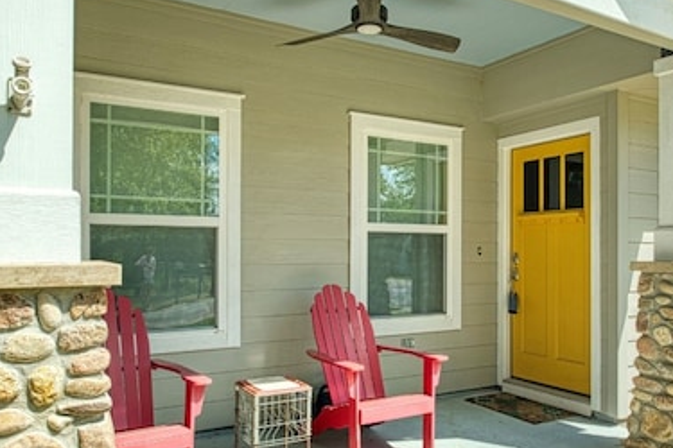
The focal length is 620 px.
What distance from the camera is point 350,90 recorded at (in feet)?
15.5

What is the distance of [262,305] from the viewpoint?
430 cm

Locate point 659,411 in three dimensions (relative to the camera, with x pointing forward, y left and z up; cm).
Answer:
(353, -193, -112)

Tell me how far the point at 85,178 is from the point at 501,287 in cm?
346

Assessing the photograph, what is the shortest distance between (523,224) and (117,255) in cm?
328

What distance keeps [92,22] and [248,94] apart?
1.03 m

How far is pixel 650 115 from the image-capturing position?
467 centimetres

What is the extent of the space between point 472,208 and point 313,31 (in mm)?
1991

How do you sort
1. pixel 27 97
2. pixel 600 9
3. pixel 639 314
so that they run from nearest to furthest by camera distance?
pixel 27 97
pixel 600 9
pixel 639 314

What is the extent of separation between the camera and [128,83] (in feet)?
12.9

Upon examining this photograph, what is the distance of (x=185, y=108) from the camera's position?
4105 mm

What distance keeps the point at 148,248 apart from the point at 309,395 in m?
1.45

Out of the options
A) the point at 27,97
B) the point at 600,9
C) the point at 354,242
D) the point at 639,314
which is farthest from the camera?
the point at 354,242

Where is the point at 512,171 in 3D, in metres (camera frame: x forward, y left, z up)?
(5.38, -1.56, 0.46)

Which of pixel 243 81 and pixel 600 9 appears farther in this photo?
pixel 243 81

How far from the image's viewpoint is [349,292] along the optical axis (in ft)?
14.8

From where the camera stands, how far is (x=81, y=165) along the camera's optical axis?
3.79 metres

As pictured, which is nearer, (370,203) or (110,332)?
(110,332)

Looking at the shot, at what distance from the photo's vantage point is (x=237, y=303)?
13.7 feet

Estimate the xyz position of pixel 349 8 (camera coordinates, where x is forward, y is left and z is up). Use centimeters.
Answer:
(411, -9, 142)

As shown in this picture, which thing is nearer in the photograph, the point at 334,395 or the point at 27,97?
the point at 27,97

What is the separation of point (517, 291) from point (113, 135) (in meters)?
3.46

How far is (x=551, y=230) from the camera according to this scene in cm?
500
